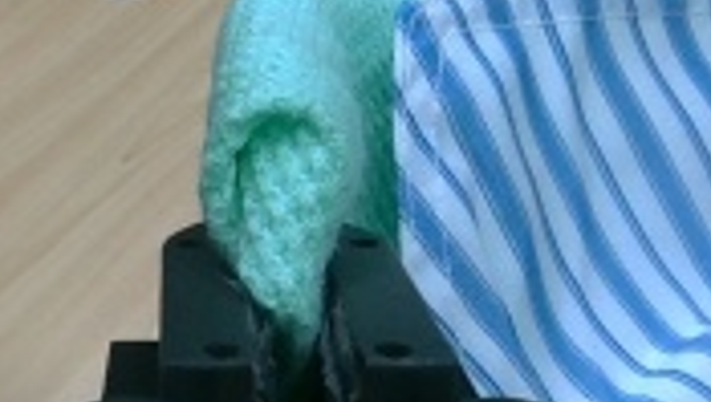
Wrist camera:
Q: I want to know how far point [83, 367] is from the camera.
A. 599 mm
B. 1124 mm
C. 319 mm
D. 2111 mm
A: C. 319 mm
Q: Can you tell how far point [656, 322] is from the camera?
A. 35 mm
B. 248 mm
C. 68 mm
D. 130 mm
A: D. 130 mm
Q: Point [257, 99] or point [509, 50], farther from camera?
A. point [509, 50]
B. point [257, 99]
A: A. point [509, 50]
Q: How far from point [489, 310] is point [656, 322]?
A. 56 mm
B. 108 mm
C. 29 mm
D. 15 mm
A: C. 29 mm
Q: how far past point [489, 310] is point [184, 221], depth-wise
A. 159 mm
B. 98 mm
C. 61 mm
D. 257 mm
A: D. 257 mm
